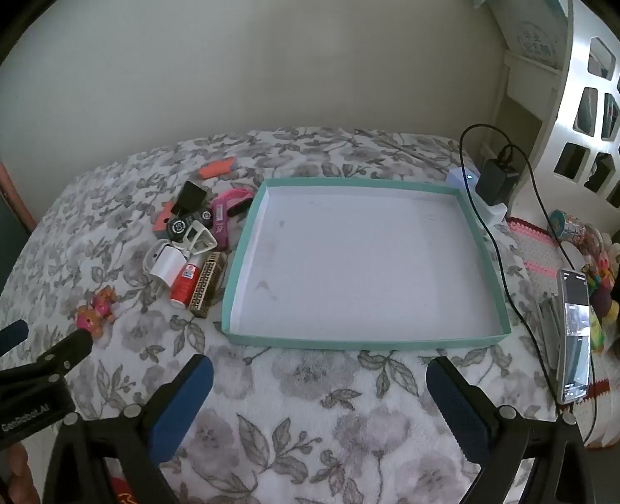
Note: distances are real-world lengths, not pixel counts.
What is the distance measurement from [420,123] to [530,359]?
0.55 m

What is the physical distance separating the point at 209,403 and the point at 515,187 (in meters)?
0.54

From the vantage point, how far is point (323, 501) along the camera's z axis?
0.464 ft

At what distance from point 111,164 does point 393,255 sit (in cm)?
86.4

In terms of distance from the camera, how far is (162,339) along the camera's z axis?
251 millimetres

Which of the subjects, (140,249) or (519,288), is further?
(140,249)

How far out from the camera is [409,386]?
8.06 inches

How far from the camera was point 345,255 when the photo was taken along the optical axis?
304mm

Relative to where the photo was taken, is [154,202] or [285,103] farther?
[285,103]

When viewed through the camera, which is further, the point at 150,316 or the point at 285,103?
the point at 285,103

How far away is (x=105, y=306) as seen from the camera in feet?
0.88

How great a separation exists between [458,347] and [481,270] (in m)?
0.11

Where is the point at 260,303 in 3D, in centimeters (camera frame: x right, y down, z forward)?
(-5.4, 5.5, 27.2)

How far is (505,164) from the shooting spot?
27.2 centimetres

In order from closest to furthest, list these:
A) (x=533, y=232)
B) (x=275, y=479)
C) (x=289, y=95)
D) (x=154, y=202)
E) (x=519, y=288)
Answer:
(x=275, y=479) → (x=519, y=288) → (x=533, y=232) → (x=154, y=202) → (x=289, y=95)

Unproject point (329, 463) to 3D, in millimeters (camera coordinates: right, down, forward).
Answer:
(16, 180, 166)

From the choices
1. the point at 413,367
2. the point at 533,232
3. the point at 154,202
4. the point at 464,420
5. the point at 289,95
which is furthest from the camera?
the point at 289,95

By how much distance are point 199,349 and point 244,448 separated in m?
0.11

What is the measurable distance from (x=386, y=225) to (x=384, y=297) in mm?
109

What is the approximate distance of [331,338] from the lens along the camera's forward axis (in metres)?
0.24

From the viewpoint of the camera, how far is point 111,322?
0.27m

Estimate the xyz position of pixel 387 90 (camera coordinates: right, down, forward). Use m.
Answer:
(0.170, -0.378, 0.488)

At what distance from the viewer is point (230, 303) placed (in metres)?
0.25
